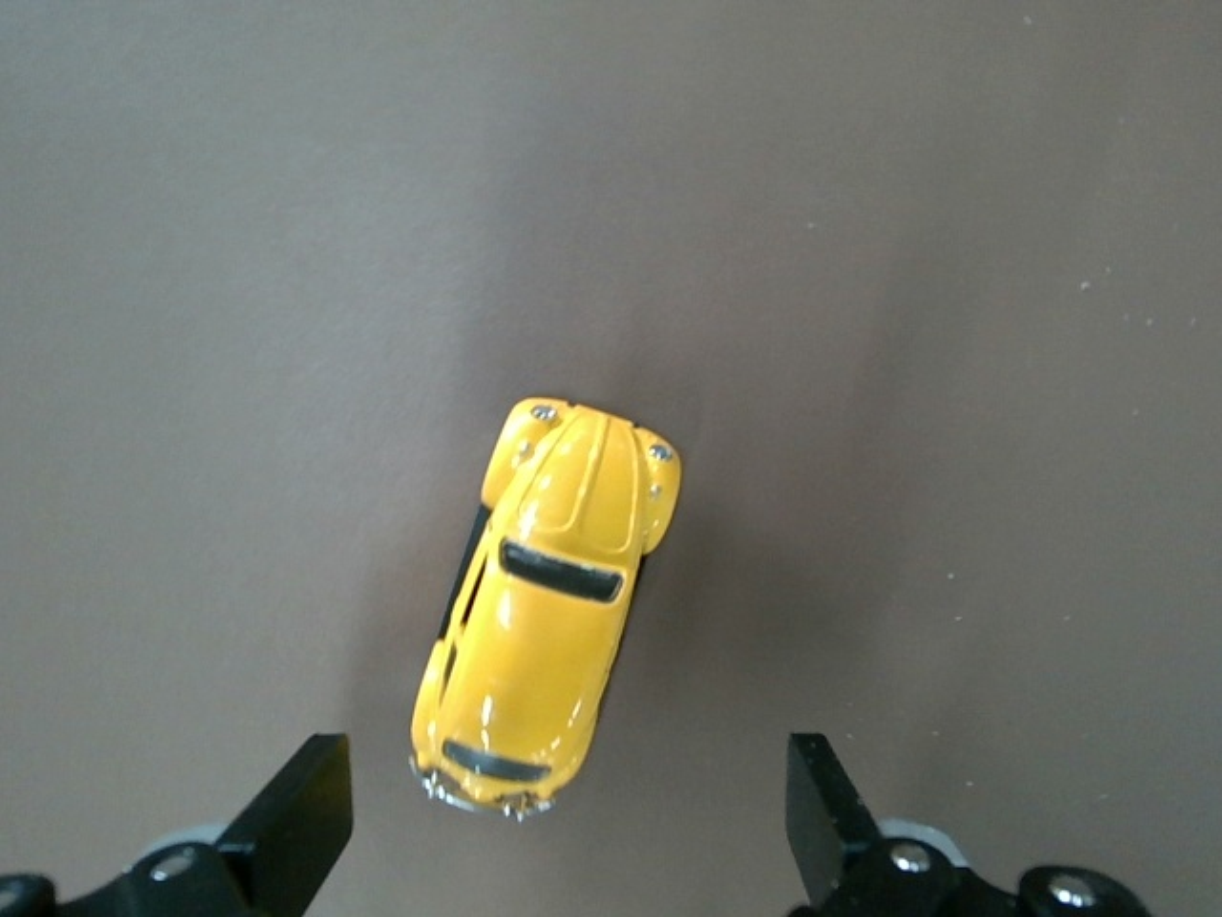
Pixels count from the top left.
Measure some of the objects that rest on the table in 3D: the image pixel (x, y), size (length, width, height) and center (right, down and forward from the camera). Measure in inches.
- yellow toy car: [575, 497], [4.2, 1.8, 1.4], [-0.7, 1.6, 7.3] in

